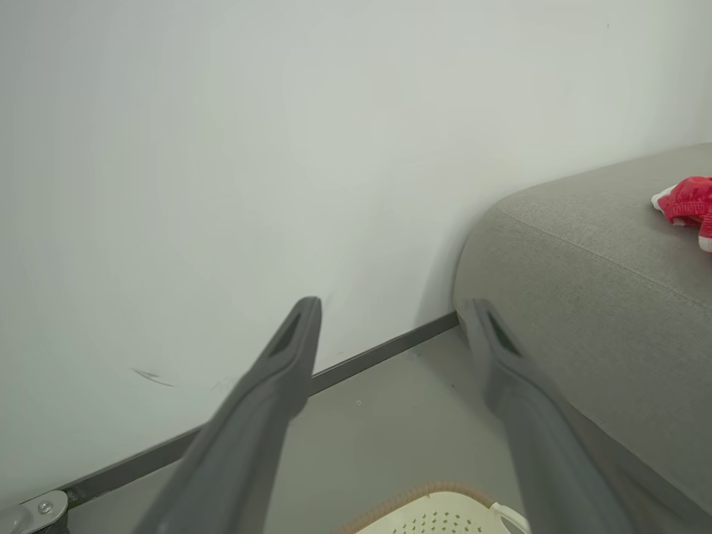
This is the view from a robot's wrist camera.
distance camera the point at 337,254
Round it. Approximately 55 centimetres
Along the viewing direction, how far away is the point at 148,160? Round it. Approximately 38 centimetres
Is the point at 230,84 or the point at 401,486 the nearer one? The point at 230,84
